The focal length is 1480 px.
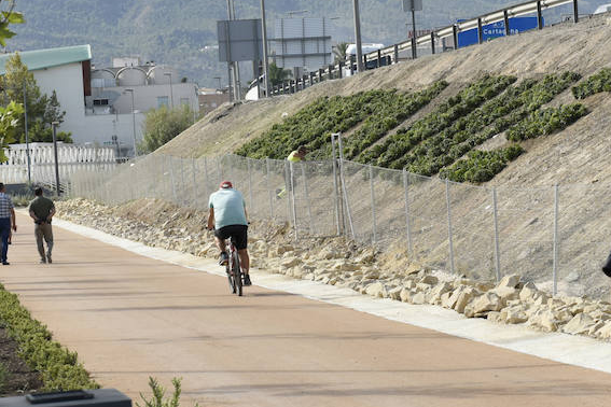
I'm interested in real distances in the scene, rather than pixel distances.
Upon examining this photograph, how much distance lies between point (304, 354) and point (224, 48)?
63.2 metres

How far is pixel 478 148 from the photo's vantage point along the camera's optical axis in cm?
3567

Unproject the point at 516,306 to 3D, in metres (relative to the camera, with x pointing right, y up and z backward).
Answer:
(2.69, -1.31, -18.75)

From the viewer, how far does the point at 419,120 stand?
139 feet

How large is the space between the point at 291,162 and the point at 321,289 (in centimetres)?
1023

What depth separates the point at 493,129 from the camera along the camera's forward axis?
36454mm

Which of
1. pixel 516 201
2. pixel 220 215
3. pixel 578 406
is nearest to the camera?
pixel 578 406

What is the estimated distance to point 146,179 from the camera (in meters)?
58.4

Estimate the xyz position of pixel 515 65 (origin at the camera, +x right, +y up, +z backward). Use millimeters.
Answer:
(6015, 3966, -42406)

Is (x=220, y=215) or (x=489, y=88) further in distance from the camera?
(x=489, y=88)

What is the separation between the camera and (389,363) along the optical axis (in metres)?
15.1

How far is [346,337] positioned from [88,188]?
2284 inches

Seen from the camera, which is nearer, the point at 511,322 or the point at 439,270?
the point at 511,322

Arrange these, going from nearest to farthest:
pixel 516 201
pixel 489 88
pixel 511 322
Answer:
1. pixel 511 322
2. pixel 516 201
3. pixel 489 88

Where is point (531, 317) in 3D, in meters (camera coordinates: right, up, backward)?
(2.76, -1.38, -17.92)

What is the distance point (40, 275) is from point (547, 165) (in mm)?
10760

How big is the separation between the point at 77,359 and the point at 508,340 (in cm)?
515

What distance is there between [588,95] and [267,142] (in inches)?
929

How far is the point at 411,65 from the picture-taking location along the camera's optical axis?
175 ft

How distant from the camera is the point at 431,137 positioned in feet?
130

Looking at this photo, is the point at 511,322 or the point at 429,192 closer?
the point at 511,322

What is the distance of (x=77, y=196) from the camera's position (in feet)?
254

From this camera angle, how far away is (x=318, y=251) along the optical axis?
30.4 metres
